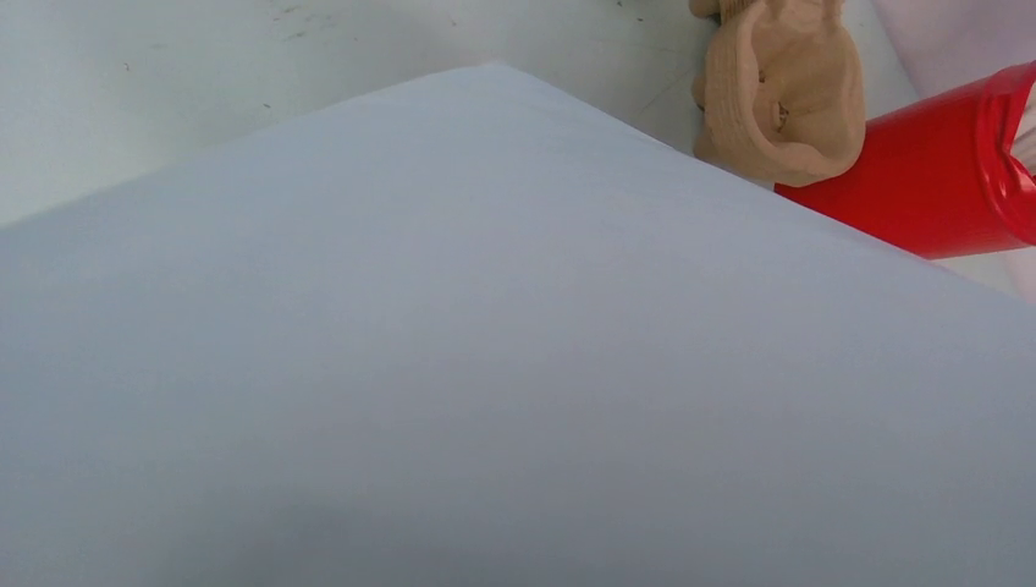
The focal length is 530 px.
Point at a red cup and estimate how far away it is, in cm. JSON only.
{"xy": [937, 190], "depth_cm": 29.8}
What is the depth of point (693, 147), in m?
0.369
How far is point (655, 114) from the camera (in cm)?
36.0
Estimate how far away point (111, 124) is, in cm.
24.1
